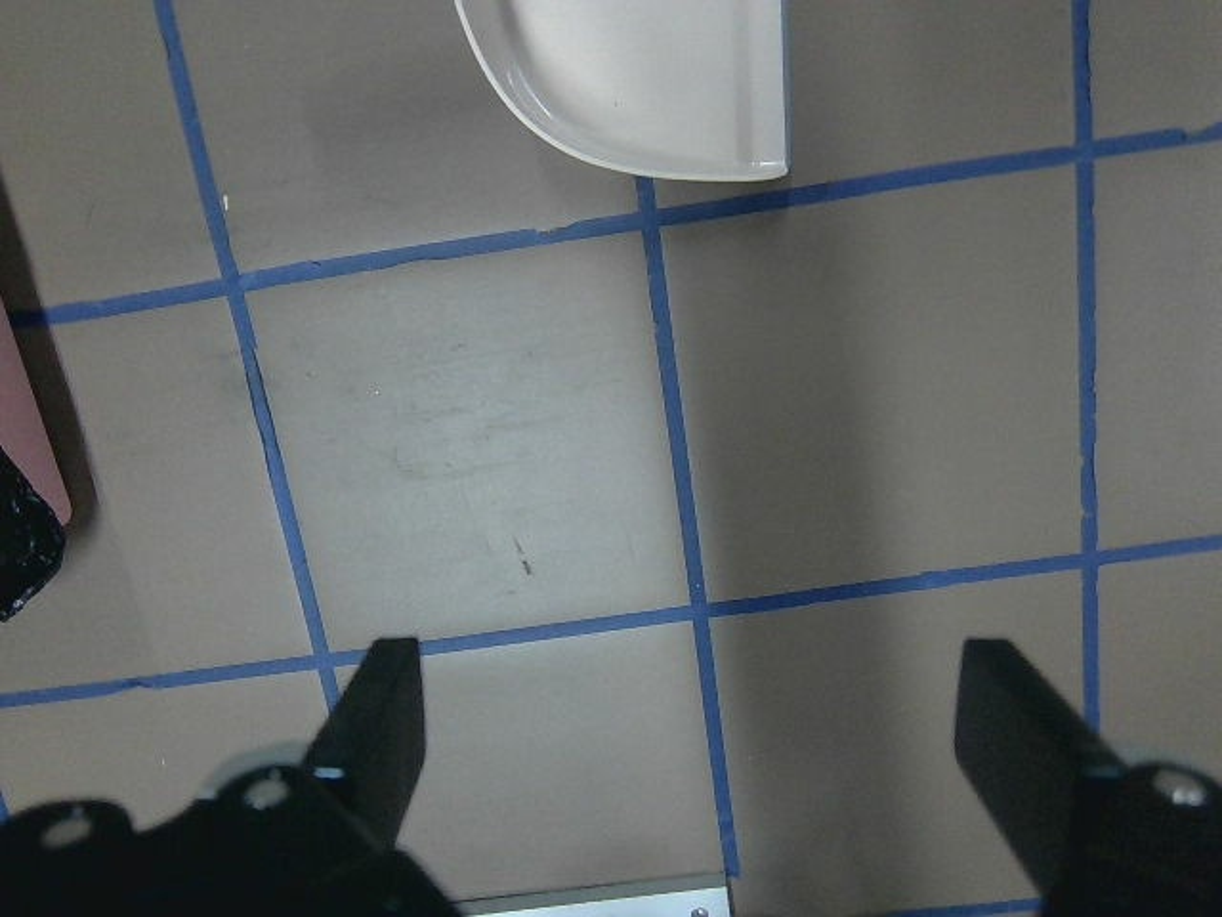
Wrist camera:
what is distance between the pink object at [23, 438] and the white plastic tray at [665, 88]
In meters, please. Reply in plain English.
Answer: The distance separating the pink object at [23, 438] and the white plastic tray at [665, 88] is roughly 0.406 m.
